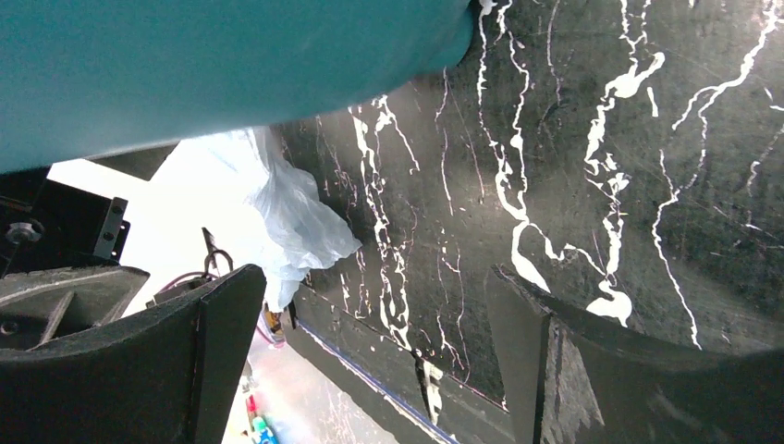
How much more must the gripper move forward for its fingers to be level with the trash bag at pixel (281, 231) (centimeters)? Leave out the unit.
10.7
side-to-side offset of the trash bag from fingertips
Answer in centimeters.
left by 7.3
